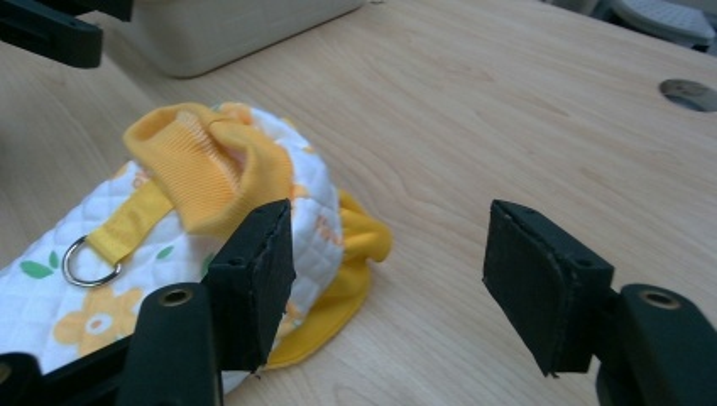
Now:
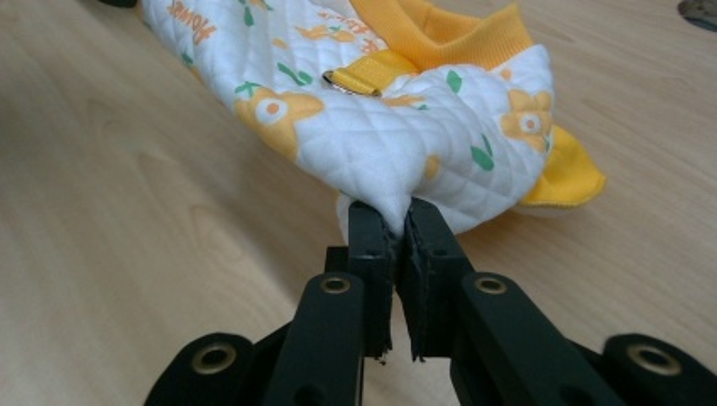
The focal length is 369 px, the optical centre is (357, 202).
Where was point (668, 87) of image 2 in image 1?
[657, 159]
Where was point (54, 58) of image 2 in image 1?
[96, 120]
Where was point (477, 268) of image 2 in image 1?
hidden
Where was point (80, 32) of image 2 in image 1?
[120, 97]
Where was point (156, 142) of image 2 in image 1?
hidden
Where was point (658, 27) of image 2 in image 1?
[643, 105]
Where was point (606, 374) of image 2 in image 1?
on the gripper
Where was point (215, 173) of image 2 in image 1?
hidden
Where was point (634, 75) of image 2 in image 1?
[626, 147]
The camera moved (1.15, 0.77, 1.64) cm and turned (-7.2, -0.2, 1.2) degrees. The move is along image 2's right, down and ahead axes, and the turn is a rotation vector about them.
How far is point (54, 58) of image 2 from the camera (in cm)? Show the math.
In image 1: (96, 120)
Lens distortion: small
Without the rotation = (96, 120) rotated by (7.2, 0.2, -1.2) degrees = (86, 76)
Shift in x = 86 - 54 = 32 px
Pixels from centre = 86 - 357 = -271 px
Depth = (focal length * move right - pixels from centre * move ahead) / shift = (369 * 1.15 - (-271) * 1.64) / 32 = (424.35 - (-444.44)) / 32 = 868.79 / 32 = 27.1 cm
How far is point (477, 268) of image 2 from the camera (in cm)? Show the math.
In image 1: hidden, so can't triangulate
Depth by eye: about 17.9 cm
